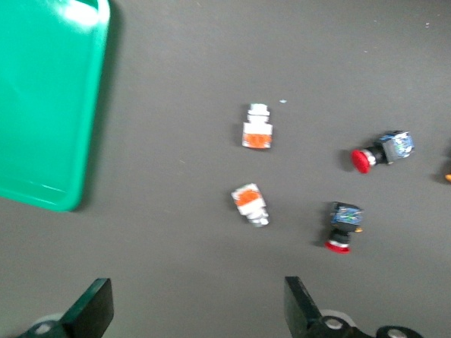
**Question:** Is the green tray @ 39,48 left or right of the gripper, and by how much, in cm?
**Answer:** 25.0 cm to the left.

**Question:** After going 12 cm forward, am I still short of the green tray @ 39,48? Return a boolean.
**Answer:** True

**Question:** wrist view, how much up or down to line the jaws with the green tray @ 39,48, in cm?
**Answer:** 23.7 cm up.

